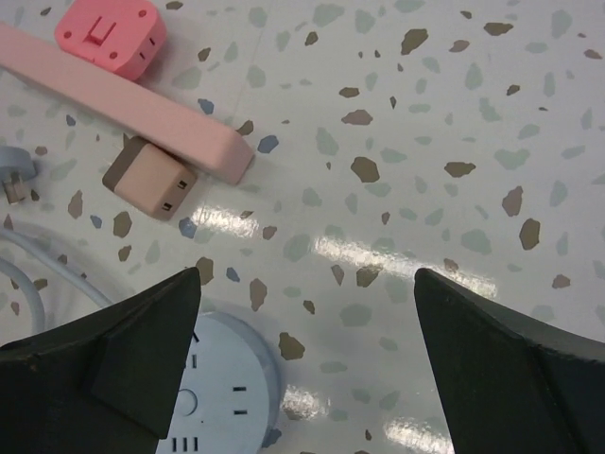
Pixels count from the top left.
Q: Distance of the spot at (43, 78) from the lens, in cm? Round it.
A: ~24 cm
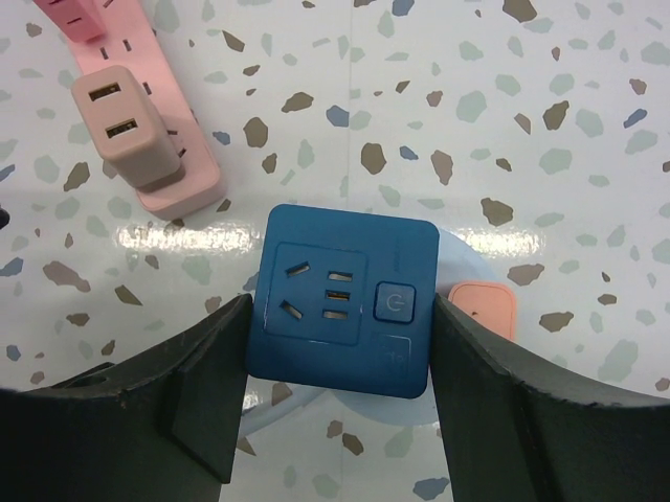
Q: Distance of the spot at (526, 278) from the lens, in cm? Round it.
A: ~23 cm
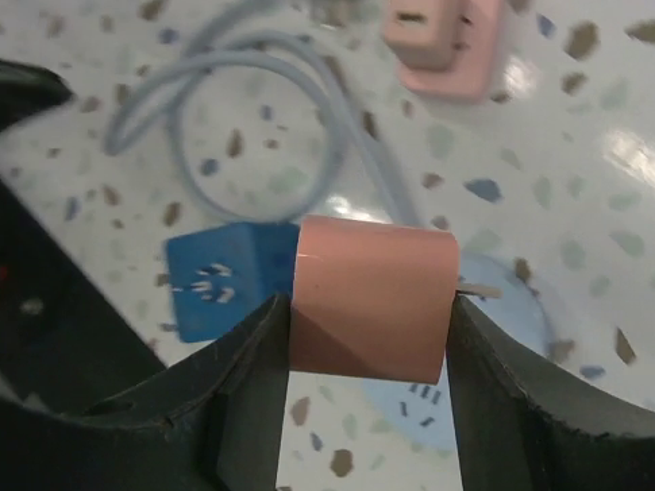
Q: Distance of the spot at (204, 186) from the lens, in cm? Round it.
A: ~37 cm
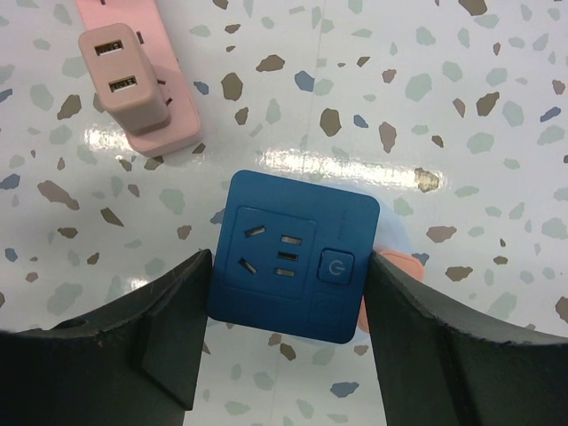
Q: Distance of the spot at (123, 275) from the lens, in cm? Round it.
A: ~24 cm
